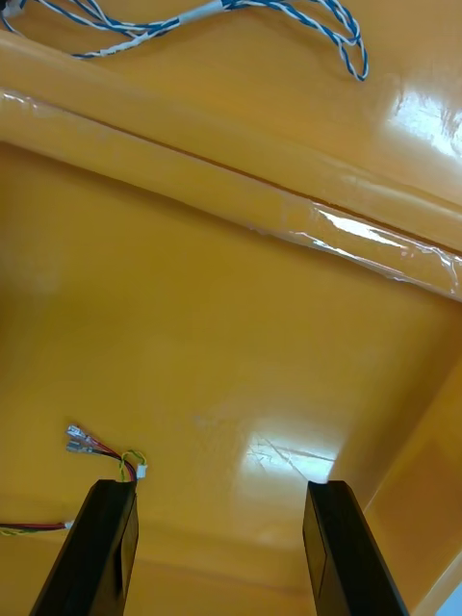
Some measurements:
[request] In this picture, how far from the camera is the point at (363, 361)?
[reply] 23.2 cm
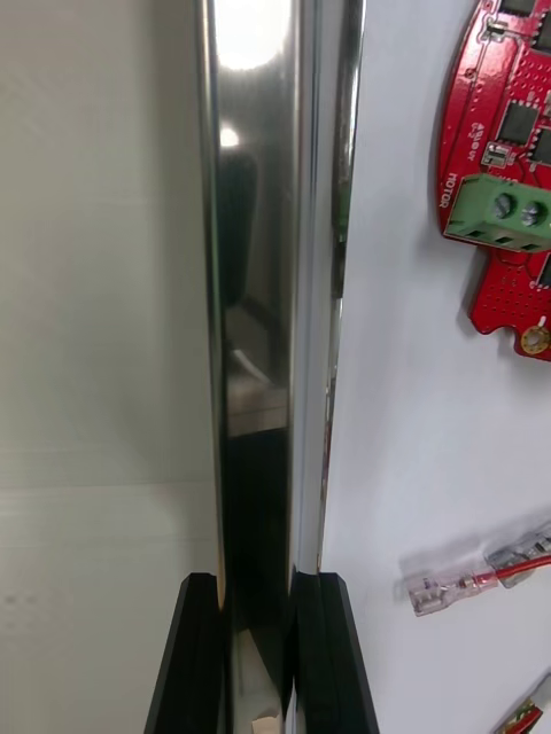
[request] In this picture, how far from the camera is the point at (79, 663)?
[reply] 14.5 cm
